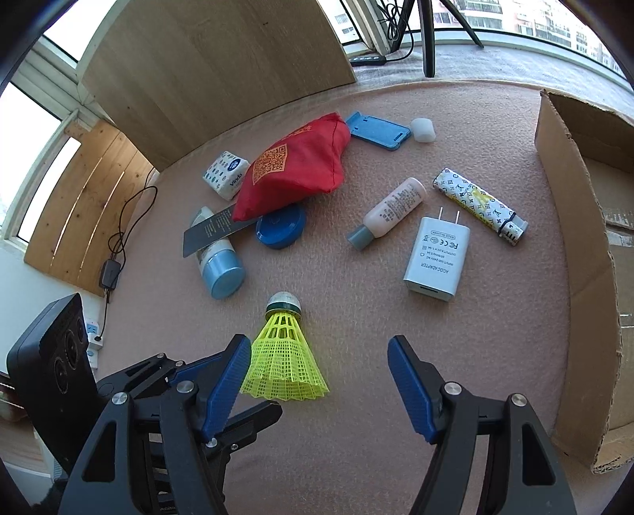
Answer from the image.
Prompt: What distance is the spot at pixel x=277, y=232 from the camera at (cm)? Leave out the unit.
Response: 21.5

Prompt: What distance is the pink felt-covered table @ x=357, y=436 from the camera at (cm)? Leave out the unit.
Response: 14.0

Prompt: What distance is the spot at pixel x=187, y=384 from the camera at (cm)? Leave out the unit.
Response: 7.4

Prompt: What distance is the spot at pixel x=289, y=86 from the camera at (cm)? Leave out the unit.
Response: 30.9

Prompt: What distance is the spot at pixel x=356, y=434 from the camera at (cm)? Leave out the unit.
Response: 14.1

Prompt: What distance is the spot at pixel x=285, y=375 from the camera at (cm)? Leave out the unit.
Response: 13.9

